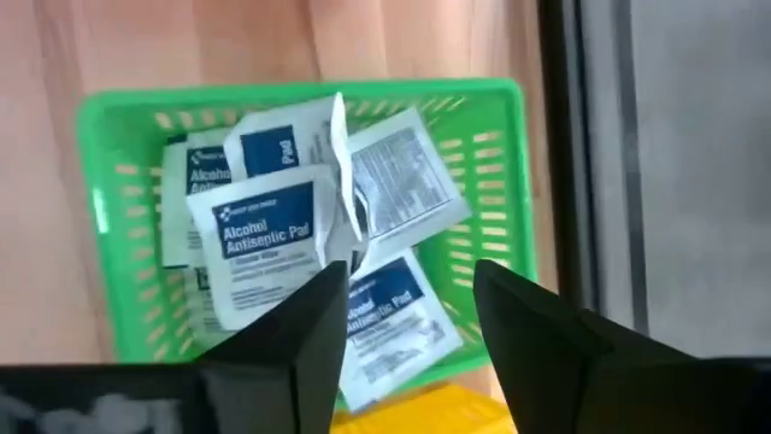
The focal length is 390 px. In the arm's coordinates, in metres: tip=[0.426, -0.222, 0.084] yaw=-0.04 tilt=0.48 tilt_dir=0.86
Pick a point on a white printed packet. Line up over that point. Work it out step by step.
White printed packet: pixel (402, 333)
Spot straight below the gripper: (384, 269)
Error right in the picture ~ 0.007 m
Error up in the picture ~ -0.023 m
Picture right, in the arm's axes = (cos(yaw), sin(yaw)) = (cos(-0.04), sin(-0.04)) = (0.999, -0.040)
Picture up, in the arm's axes = (-sin(yaw), cos(yaw)) = (0.040, 0.999)
Move = error right * picture right + error up * picture up = 0.007 * (0.999, -0.040) + (-0.023) * (0.040, 0.999) = (0.006, -0.023) m
Goal = tip + move = (0.426, -0.222) + (0.006, -0.023) = (0.432, -0.245) m
Distance to move = sqrt(0.006**2 + (-0.023)**2) = 0.024 m
Lined up before moving (within 0.02 m)? 0.024 >= 0.02, so no
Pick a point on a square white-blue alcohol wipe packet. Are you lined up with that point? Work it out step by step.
Square white-blue alcohol wipe packet: pixel (263, 217)
Spot straight below the gripper: (384, 269)
Error right in the picture ~ -0.042 m
Error up in the picture ~ 0.018 m
Picture right, in the arm's axes = (cos(yaw), sin(yaw)) = (cos(-0.04), sin(-0.04)) = (0.999, -0.040)
Picture up, in the arm's axes = (-sin(yaw), cos(yaw)) = (0.040, 0.999)
Move = error right * picture right + error up * picture up = -0.042 * (0.999, -0.040) + 0.018 * (0.040, 0.999) = (-0.041, 0.020) m
Goal = tip + move = (0.426, -0.222) + (-0.041, 0.020) = (0.385, -0.202) m
Distance to move = sqrt((-0.041)**2 + 0.020**2) = 0.046 m
Lined up (within 0.02 m)? 0.046 >= 0.02, so no
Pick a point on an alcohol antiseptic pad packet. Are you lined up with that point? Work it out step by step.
Alcohol antiseptic pad packet: pixel (416, 203)
Spot straight below the gripper: (384, 269)
Error right in the picture ~ 0.014 m
Error up in the picture ~ 0.025 m
Picture right, in the arm's axes = (cos(yaw), sin(yaw)) = (cos(-0.04), sin(-0.04)) = (0.999, -0.040)
Picture up, in the arm's axes = (-sin(yaw), cos(yaw)) = (0.040, 0.999)
Move = error right * picture right + error up * picture up = 0.014 * (0.999, -0.040) + 0.025 * (0.040, 0.999) = (0.015, 0.024) m
Goal = tip + move = (0.426, -0.222) + (0.015, 0.024) = (0.441, -0.198) m
Distance to move = sqrt(0.015**2 + 0.024**2) = 0.028 m
Lined up (within 0.02 m)? 0.028 >= 0.02, so no
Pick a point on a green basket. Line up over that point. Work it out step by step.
Green basket: pixel (472, 110)
Spot straight below the gripper: (384, 269)
Error right in the picture ~ 0.046 m
Error up in the picture ~ 0.067 m
Picture right, in the arm's axes = (cos(yaw), sin(yaw)) = (cos(-0.04), sin(-0.04)) = (0.999, -0.040)
Picture up, in the arm's axes = (-sin(yaw), cos(yaw)) = (0.040, 0.999)
Move = error right * picture right + error up * picture up = 0.046 * (0.999, -0.040) + 0.067 * (0.040, 0.999) = (0.049, 0.065) m
Goal = tip + move = (0.426, -0.222) + (0.049, 0.065) = (0.475, -0.157) m
Distance to move = sqrt(0.049**2 + 0.065**2) = 0.081 m
Lined up before moving (within 0.02 m)? 0.081 >= 0.02, so no
